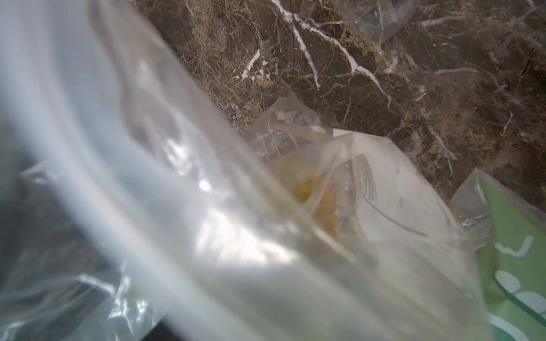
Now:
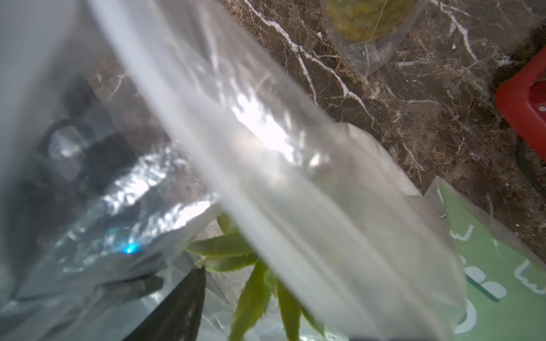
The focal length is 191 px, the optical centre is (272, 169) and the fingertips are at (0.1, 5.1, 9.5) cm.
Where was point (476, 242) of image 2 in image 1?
[534, 258]
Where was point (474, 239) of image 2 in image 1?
[532, 254]
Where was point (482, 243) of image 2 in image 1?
[541, 258]
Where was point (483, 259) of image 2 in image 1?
[542, 280]
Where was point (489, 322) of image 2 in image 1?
out of view
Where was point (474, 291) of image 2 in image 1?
[533, 325]
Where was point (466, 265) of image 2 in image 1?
[521, 289]
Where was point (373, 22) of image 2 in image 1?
out of view
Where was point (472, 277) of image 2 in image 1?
[530, 306]
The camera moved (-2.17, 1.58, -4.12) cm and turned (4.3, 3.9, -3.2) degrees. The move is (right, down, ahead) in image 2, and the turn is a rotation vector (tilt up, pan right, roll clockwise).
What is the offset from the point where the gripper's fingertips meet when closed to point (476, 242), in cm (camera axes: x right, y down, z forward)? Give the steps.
Match in image 1: (534, 258)
Lens distortion: small
With the camera's turn undone = (534, 258) rotated by (-4.3, -3.9, 3.2) degrees = (503, 281)
Parallax in y = 281 - 242 = 39 px
Pixels from centre = 281 - 169 = 112 px
Depth = (focal length × move down - pixels from centre × move ahead) / parallax = (191 × 1.58 - 112 × (-4.12)) / 39 = (301.78 - (-461.44)) / 39 = 763.22 / 39 = 19.6 cm
Right of the camera ≈ 21.0 cm
Down from the camera ≈ 7.0 cm
From the fingertips = (right, down, depth) - fingertips = (21.0, 7.0, 19.6) - (0.1, 5.1, 9.5) = (20.9, 1.9, 10.1) cm
Would closing now pinch that exact spot? no
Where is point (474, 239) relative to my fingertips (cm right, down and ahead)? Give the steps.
Match in image 1: (532, 254)
Lens distortion: small
With the camera's turn undone = (532, 254) rotated by (-4.3, -3.9, 3.2) degrees = (502, 277)
Parallax in y = 277 - 239 = 38 px
Pixels from centre = 277 - 169 = 108 px
Depth = (focal length × move down - pixels from centre × move ahead) / parallax = (191 × 1.58 - 108 × (-4.12)) / 38 = (301.78 - (-444.96)) / 38 = 746.74 / 38 = 19.7 cm
Right of the camera ≈ 20.9 cm
Down from the camera ≈ 6.8 cm
From the fingertips = (right, down, depth) - fingertips = (20.9, 6.8, 19.7) - (0.1, 5.1, 9.5) = (20.8, 1.7, 10.2) cm
Would closing now pinch that exact spot? no
